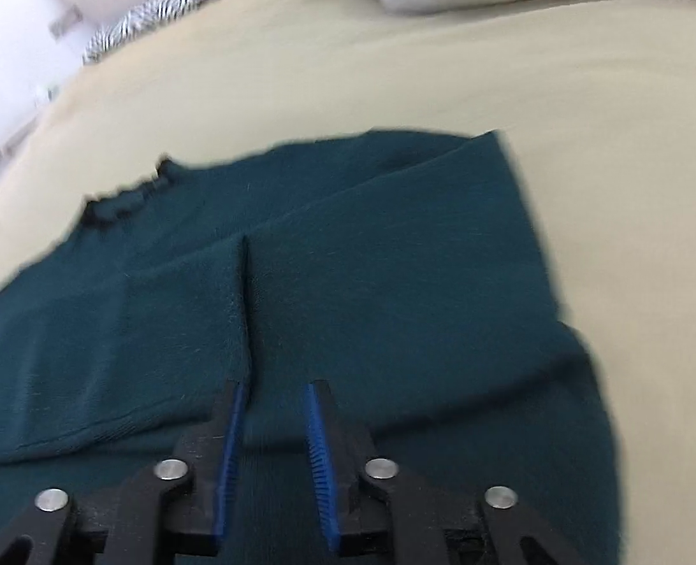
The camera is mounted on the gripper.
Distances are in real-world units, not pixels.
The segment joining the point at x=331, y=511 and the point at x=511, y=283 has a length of 140 mm.
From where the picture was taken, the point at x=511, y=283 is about 174 mm away.
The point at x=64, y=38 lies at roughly 1383 mm from the camera.
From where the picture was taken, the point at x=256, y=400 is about 176 mm away.
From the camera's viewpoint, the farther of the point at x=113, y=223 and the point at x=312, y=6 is the point at x=312, y=6.
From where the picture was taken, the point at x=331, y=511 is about 67 mm away.
